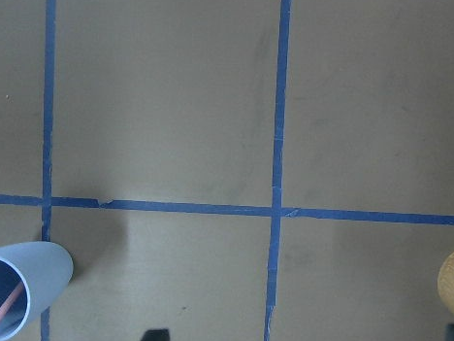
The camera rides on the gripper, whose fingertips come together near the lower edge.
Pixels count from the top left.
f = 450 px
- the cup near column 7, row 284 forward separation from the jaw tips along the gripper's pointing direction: 29.3 cm
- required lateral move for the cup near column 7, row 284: left
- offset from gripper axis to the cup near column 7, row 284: 28.4 cm left, 8.3 cm down
